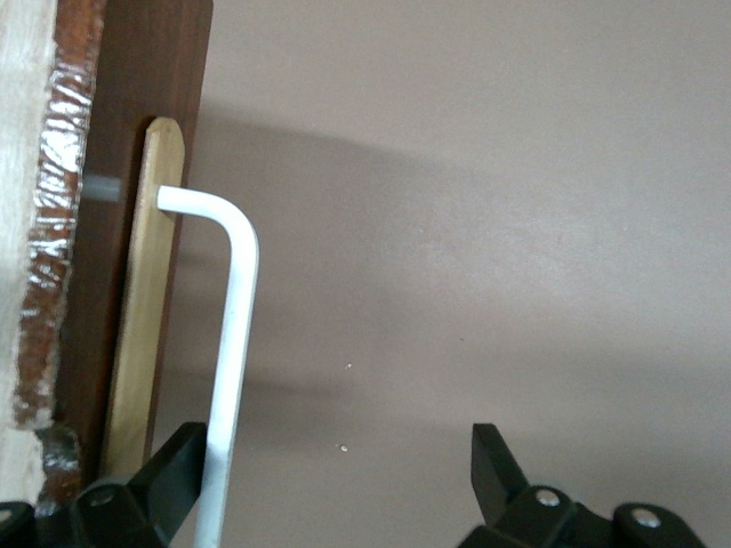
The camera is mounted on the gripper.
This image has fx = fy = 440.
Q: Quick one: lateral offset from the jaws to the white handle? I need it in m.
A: 0.046 metres left
